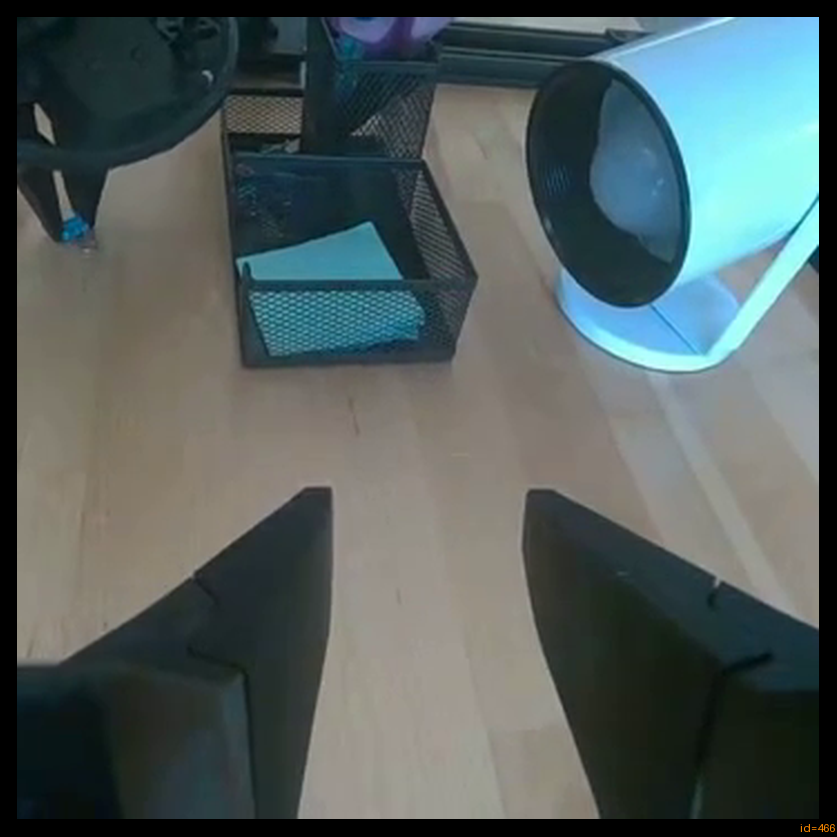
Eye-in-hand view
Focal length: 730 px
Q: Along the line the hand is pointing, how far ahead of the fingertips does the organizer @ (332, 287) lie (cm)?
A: 21.5
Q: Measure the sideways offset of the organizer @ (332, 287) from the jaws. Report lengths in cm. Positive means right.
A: -2.3
